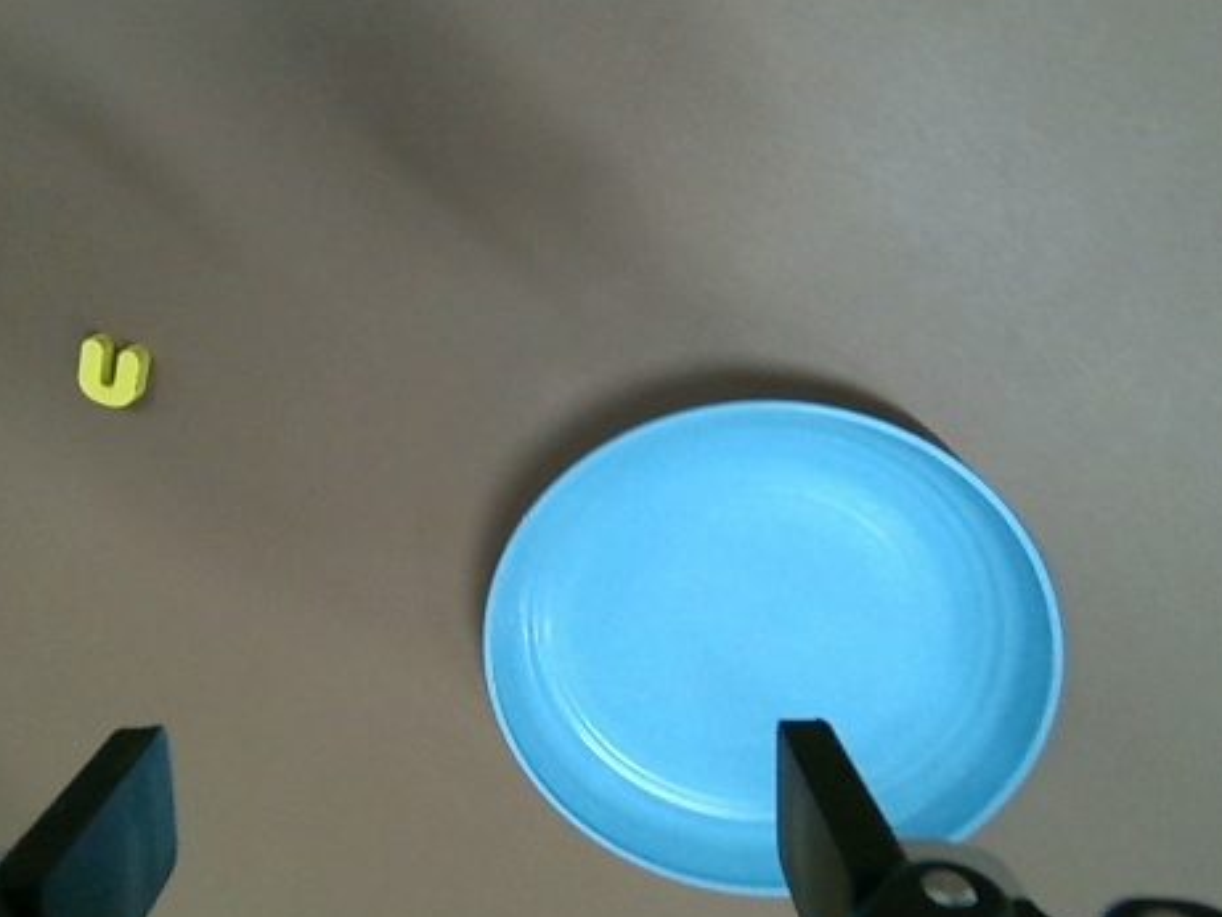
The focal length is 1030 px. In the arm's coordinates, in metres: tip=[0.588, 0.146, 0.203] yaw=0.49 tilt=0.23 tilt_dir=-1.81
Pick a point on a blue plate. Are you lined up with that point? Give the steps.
Blue plate: pixel (746, 568)
Spot straight below the gripper: (599, 366)
Offset right in the picture: about 0.053 m
Offset up in the picture: about -0.073 m
Picture right, in the arm's axes = (cos(yaw), sin(yaw)) = (cos(0.49), sin(0.49)) = (0.882, 0.471)
Picture up, in the arm's axes = (-sin(yaw), cos(yaw)) = (-0.471, 0.882)
Move = offset right * picture right + offset up * picture up = 0.053 * (0.882, 0.471) + (-0.073) * (-0.471, 0.882) = (0.081, -0.039) m
Goal = tip + move = (0.588, 0.146) + (0.081, -0.039) = (0.669, 0.107) m
Distance to move = sqrt(0.081^2 + (-0.039)^2) = 0.090 m
Lined up (within 0.02 m)? 0.090 >= 0.02, so no
